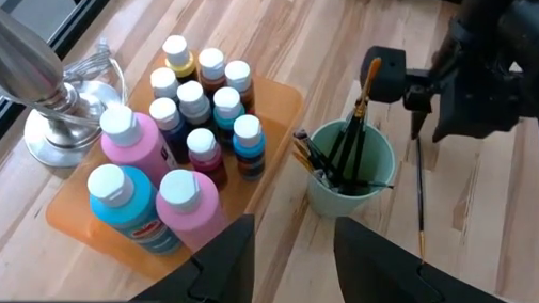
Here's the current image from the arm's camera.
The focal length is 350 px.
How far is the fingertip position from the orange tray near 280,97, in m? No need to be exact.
Something like 0.34 m.
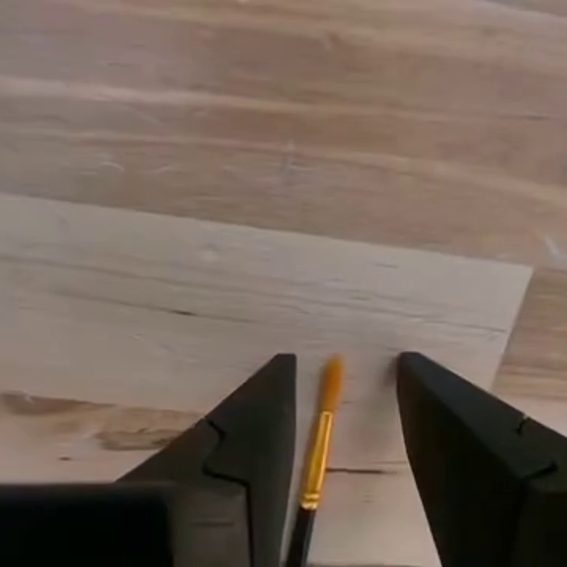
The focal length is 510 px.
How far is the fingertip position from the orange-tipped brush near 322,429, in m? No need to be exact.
Something like 0.02 m.
